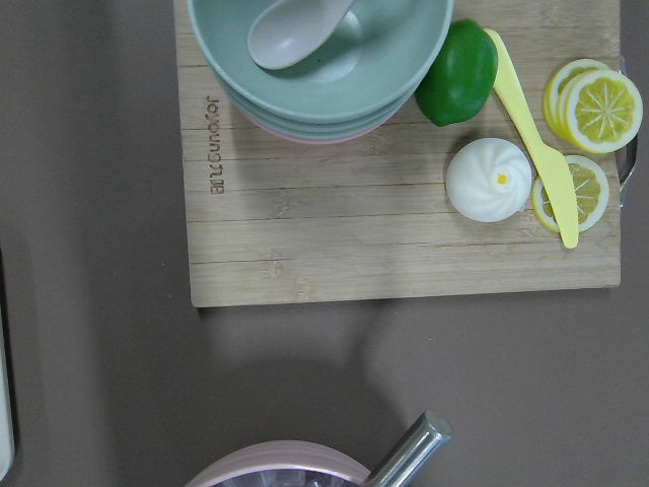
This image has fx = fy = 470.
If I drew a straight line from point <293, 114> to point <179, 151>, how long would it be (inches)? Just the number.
6.2
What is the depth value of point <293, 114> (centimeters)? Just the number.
23.1
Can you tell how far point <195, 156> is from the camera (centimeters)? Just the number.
34.1
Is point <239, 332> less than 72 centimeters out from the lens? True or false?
True
